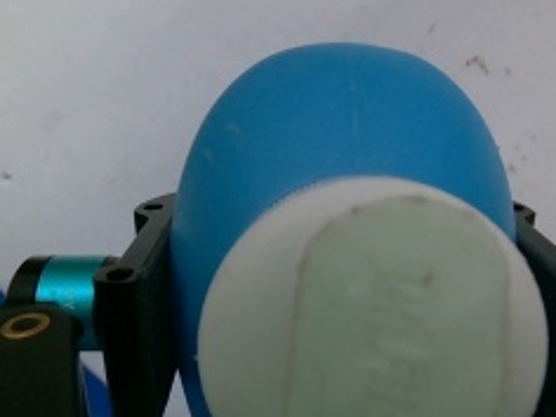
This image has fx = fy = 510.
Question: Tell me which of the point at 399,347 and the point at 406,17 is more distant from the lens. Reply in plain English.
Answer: The point at 406,17 sits farther back.

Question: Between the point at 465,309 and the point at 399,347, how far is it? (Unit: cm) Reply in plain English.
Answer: They're about 0.9 centimeters apart.

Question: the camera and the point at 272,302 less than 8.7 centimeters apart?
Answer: Yes.

